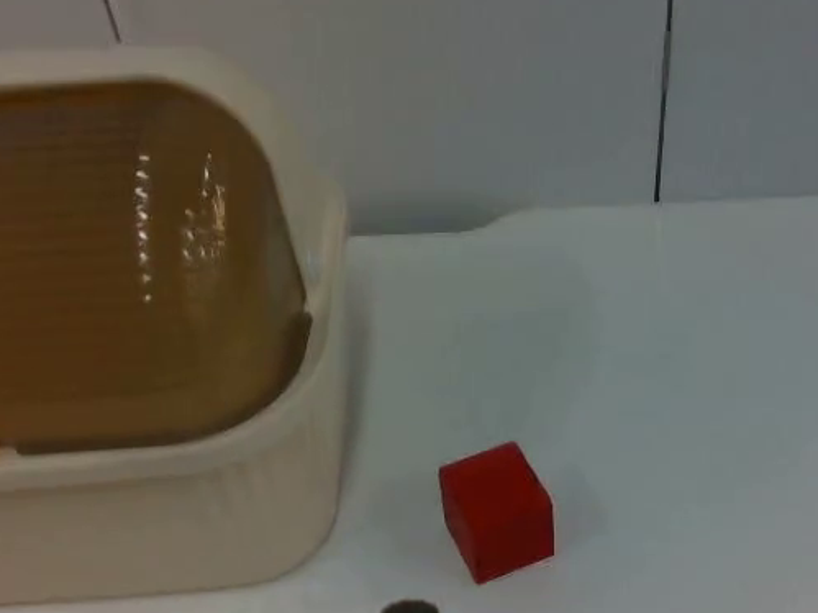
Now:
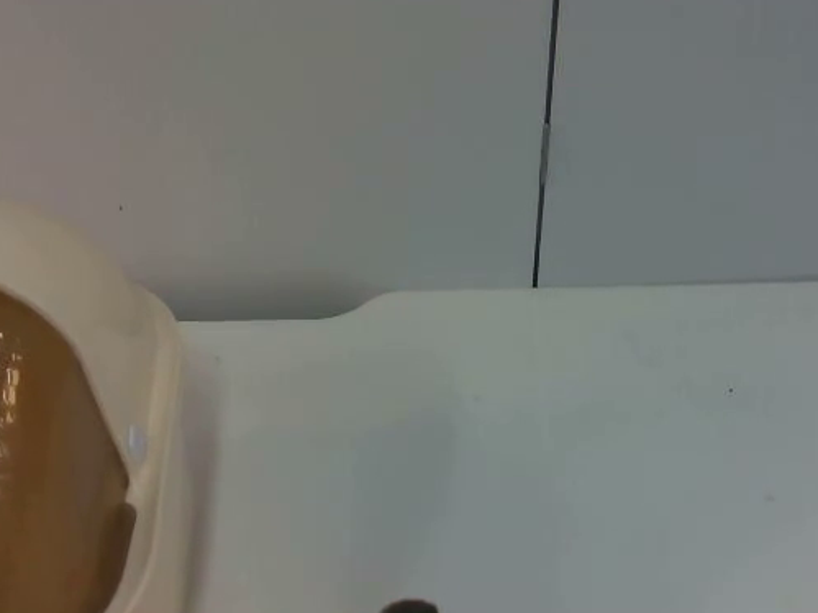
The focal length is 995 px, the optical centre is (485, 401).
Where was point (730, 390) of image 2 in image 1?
out of view
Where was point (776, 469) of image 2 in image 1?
out of view
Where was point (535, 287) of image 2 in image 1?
[657, 202]
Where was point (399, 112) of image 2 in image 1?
[532, 25]
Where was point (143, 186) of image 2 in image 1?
[308, 107]
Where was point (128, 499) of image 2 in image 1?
[306, 308]
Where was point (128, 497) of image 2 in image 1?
[306, 307]
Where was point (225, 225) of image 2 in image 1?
[376, 145]
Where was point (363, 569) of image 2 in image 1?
[499, 423]
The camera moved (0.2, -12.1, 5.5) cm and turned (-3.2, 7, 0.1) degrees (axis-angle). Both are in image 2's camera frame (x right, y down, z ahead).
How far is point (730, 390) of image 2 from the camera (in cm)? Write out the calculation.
Same point in image 1: out of view, so can't triangulate
Depth ~ 69.2 cm
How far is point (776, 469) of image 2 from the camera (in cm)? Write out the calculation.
Same point in image 1: out of view, so can't triangulate
Depth ~ 64.6 cm
